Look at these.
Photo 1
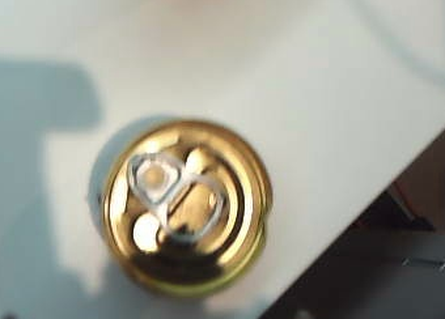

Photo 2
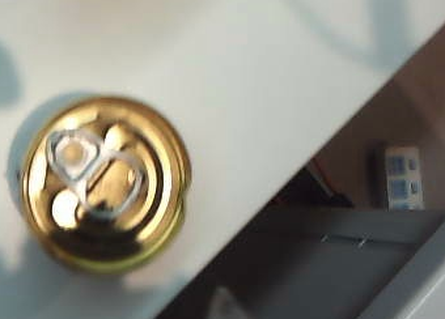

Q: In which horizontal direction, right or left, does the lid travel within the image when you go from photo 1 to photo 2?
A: Left
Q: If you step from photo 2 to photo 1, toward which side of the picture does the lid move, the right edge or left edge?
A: Right edge
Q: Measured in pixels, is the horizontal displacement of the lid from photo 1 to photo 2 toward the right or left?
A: Left
